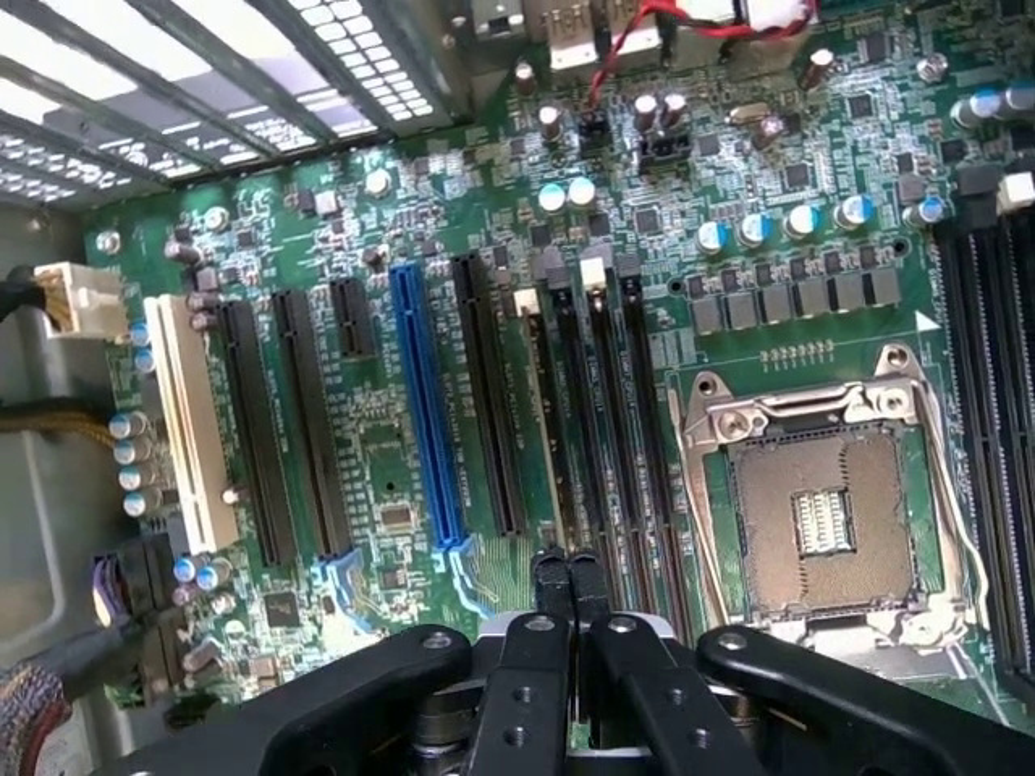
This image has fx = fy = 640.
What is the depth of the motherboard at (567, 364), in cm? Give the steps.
True span: about 28.8 cm
Edges: (110, 364), (993, 364)
Span in pixels = 993 - 110 = 883 px
Depth = focal length * true span / span in pixels = 640 * 28.8 / 883 = 20.9 cm
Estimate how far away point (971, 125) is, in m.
0.184
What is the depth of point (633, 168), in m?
0.197
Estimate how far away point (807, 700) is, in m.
0.089
